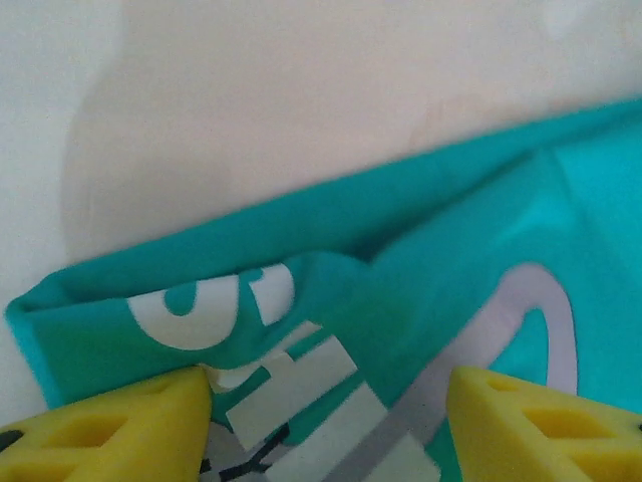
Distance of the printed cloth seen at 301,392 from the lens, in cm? Estimated at 9.5 centimetres.
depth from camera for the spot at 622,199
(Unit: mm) The spot at 622,199 sits about 123 millimetres away.
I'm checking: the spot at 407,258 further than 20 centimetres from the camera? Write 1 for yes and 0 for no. 0
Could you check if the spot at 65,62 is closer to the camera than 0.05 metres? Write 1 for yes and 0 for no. 0
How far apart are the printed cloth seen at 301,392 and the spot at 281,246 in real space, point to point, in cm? 3.5 centimetres or so.
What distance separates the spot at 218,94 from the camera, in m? Its depth is about 0.090 metres.
